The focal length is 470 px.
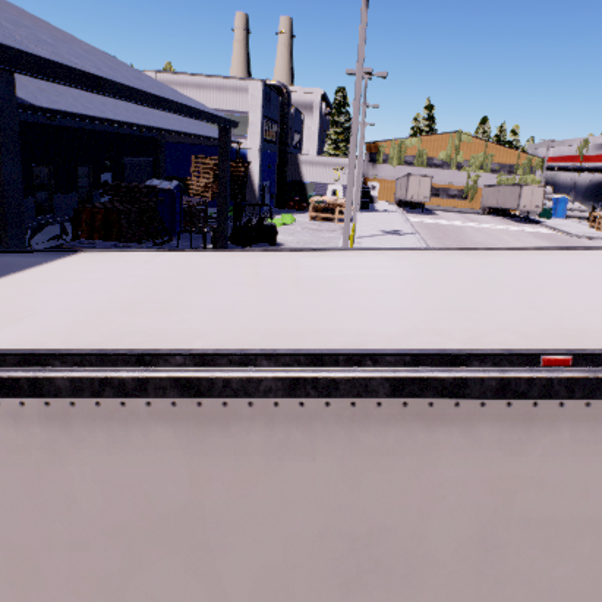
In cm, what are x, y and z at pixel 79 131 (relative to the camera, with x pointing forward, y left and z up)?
(2654, 1186, 936)

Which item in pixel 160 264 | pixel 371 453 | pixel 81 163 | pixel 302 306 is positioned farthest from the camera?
pixel 81 163

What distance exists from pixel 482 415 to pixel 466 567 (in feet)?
2.79

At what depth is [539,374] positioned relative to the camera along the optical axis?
2042 mm

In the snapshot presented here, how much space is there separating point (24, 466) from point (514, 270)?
3423mm

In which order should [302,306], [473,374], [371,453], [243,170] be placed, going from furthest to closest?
[243,170], [302,306], [371,453], [473,374]

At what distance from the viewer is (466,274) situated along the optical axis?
3.54m

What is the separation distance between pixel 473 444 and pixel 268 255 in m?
2.85

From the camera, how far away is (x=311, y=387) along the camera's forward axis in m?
2.20

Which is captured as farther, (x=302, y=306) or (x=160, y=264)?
(x=160, y=264)

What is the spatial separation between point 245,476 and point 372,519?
2.17 ft

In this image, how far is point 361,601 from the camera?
253 cm

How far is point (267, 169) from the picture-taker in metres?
40.2

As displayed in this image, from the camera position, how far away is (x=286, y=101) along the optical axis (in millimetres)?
41004

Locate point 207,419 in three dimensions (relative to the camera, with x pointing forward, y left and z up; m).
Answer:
(2.33, 0.43, -0.55)

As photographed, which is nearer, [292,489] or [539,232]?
[292,489]

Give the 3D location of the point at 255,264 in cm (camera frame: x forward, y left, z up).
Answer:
(418, 38, 34)

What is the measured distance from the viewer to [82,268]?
425 centimetres

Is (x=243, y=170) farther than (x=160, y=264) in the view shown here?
Yes

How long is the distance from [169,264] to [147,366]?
2.12 m

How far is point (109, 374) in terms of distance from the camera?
2318 millimetres

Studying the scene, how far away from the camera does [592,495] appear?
219 cm

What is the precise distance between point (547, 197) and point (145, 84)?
6787 cm
